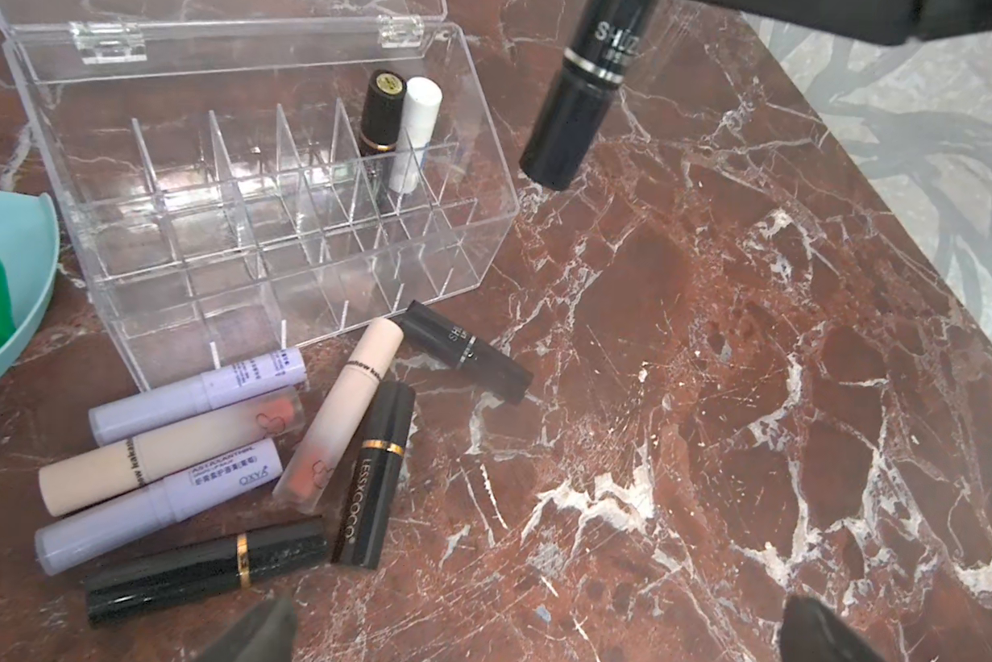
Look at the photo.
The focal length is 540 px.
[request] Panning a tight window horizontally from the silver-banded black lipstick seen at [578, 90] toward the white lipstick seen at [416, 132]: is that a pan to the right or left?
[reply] Left.
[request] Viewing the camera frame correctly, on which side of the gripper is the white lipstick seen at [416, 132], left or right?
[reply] Left.
